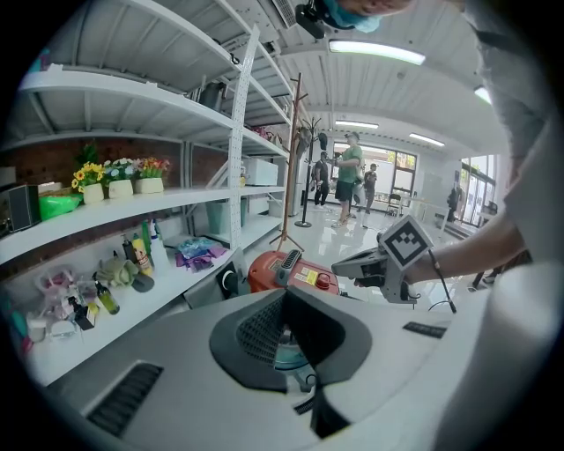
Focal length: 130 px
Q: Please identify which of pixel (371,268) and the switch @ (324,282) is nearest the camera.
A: Pixel (371,268).
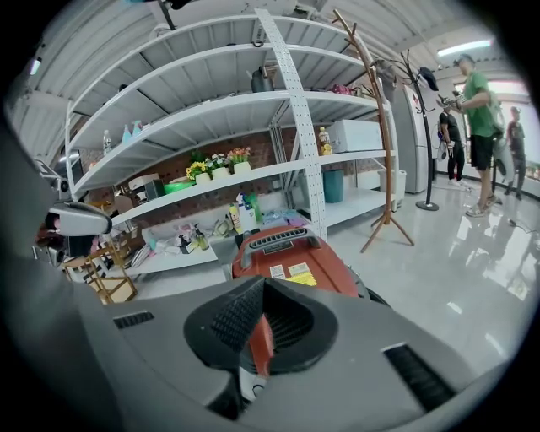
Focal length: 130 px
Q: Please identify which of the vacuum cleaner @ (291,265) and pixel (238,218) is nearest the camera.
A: The vacuum cleaner @ (291,265).
